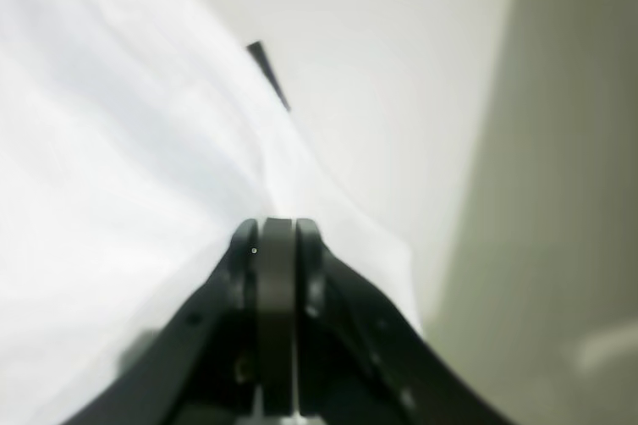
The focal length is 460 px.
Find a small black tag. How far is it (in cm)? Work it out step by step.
Location: (268, 73)
Opposite edges: (252, 42), (286, 109)
Span in the image = √((286 - 252)² + (109 - 42)²) = 75 px
Real span ≈ 1.7 cm
Depth = focal length × real span / span in the image = 460 × 1.7 / 75 = 10.4 cm
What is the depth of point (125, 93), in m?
0.103
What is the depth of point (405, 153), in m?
0.125
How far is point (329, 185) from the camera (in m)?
0.116
